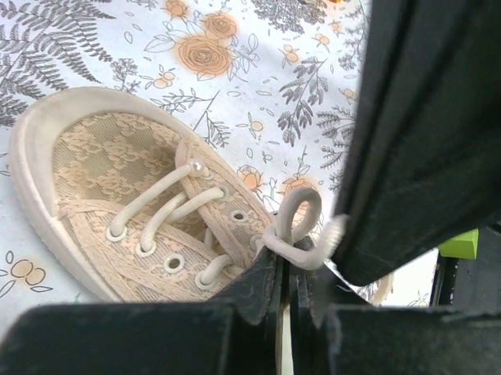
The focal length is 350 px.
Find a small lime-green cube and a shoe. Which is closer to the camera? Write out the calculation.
Small lime-green cube: pixel (459, 248), depth ≈ 26.1 cm
Shoe: pixel (149, 220), depth ≈ 15.5 cm
Depths: 15.5 < 26.1
Closer: shoe
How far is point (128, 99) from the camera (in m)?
0.188
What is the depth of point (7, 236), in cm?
18.5
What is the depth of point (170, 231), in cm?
15.5
